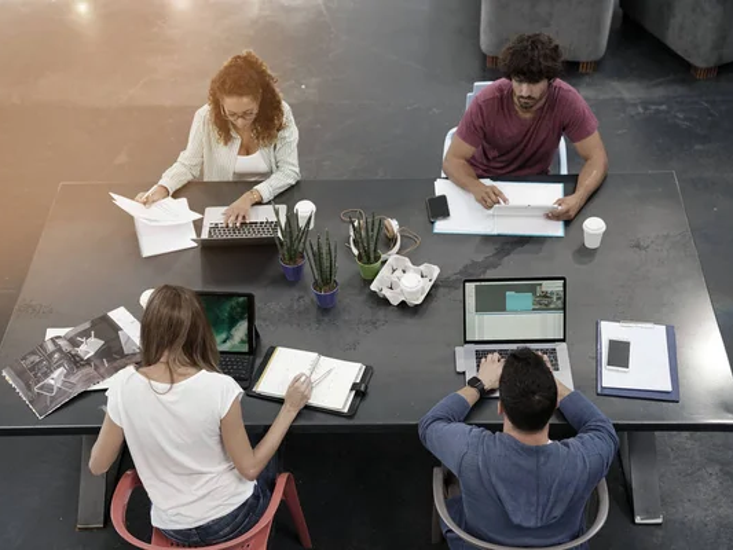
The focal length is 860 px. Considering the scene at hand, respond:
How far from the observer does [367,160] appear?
194 inches

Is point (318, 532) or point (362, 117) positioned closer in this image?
point (318, 532)

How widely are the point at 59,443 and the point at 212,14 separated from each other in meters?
3.86

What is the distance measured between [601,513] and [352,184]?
1.61 m

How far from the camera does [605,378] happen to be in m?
2.60

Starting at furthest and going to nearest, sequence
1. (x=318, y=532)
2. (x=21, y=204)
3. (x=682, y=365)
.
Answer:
(x=21, y=204), (x=318, y=532), (x=682, y=365)

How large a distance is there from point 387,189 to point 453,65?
2.54 metres

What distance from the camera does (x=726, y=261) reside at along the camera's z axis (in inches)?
163

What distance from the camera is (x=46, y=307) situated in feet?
9.75

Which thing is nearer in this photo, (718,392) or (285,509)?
(718,392)

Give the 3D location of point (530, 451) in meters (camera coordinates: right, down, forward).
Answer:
(0.42, 0.45, 2.20)

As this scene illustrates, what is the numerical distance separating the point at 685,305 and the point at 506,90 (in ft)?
3.72

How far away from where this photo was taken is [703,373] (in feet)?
8.57

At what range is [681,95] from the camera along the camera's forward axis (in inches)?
205

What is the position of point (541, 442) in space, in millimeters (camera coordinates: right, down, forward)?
(455, 435, 2255)

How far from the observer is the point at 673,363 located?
8.63 feet

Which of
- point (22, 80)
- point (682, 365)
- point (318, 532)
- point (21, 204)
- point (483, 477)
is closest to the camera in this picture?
point (483, 477)

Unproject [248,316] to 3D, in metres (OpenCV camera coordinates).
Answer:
(-0.37, 0.13, 2.71)

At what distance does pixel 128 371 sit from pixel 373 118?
3217 mm

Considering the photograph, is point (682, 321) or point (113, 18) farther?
point (113, 18)

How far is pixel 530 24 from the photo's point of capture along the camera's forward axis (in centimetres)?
529

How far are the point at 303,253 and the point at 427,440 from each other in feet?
2.92

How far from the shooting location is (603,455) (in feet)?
7.52
